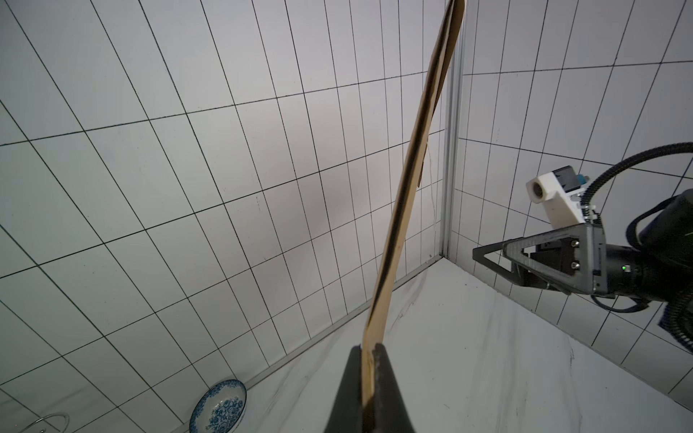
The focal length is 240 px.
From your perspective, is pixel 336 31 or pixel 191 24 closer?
pixel 191 24

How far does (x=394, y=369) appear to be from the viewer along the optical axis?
0.617m

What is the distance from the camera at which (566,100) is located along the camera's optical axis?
51.6 cm

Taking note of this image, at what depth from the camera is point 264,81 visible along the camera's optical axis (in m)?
0.448

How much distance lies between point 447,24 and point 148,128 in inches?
18.54

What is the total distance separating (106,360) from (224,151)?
433 millimetres

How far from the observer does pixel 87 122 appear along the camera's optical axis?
0.344m

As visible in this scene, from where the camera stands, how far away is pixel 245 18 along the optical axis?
0.402m

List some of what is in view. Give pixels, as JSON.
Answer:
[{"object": "file bag", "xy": [402, 210]}]

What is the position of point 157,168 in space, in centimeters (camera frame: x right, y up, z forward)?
(-33.7, 7.8, 40.6)

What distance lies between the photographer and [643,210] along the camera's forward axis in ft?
1.578

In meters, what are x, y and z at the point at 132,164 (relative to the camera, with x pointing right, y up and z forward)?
(-0.361, 0.080, 0.386)

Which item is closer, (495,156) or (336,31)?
(336,31)

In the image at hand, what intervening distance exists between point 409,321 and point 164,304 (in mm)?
608

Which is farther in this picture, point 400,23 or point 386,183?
point 386,183

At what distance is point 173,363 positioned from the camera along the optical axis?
535 mm

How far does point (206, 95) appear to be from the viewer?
0.409 metres

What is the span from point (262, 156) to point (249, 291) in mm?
303
